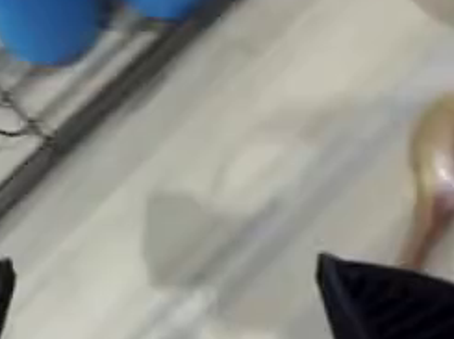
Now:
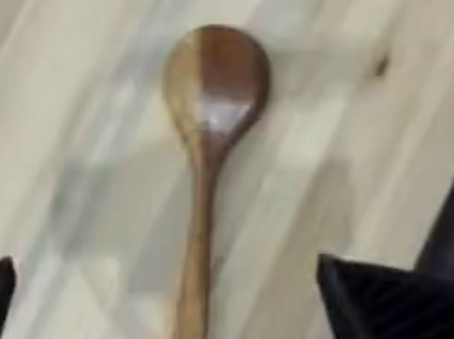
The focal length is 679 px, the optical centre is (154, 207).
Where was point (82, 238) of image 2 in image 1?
[283, 244]
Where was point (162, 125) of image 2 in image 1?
[400, 166]
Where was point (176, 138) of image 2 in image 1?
[411, 183]
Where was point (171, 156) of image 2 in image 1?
[398, 199]
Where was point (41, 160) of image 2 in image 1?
[271, 159]
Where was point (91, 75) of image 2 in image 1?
[348, 96]
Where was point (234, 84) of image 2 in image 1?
out of view
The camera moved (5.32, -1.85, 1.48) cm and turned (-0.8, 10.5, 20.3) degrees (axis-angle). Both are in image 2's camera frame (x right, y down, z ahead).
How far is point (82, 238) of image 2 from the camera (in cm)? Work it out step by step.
Match in image 1: (283, 244)
Lens distortion: small
Corrected for the turn = (283, 244) rotated by (0.8, -10.5, -20.3) degrees = (163, 210)
Disparity in x = 163 - 82 = 81 px
Pixels from centre = 163 - 154 = 9 px
Depth = (focal length * move right - pixels from centre * move ahead) / disparity = (679 * 5.32 - 9 * 1.48) / 81 = (3612.28 - 13.32) / 81 = 3598.96 / 81 = 44.4 cm
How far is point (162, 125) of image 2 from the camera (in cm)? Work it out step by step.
Match in image 1: (400, 166)
Lens distortion: small
Corrected for the turn = (400, 166) rotated by (0.8, -10.5, -20.3) degrees = (240, 101)
Disparity in x = 240 - 162 = 78 px
Pixels from centre = 240 - 154 = 86 px
Depth = (focal length * move right - pixels from centre * move ahead) / disparity = (679 * 5.32 - 86 * 1.48) / 78 = (3612.28 - 127.28) / 78 = 3485 / 78 = 44.7 cm
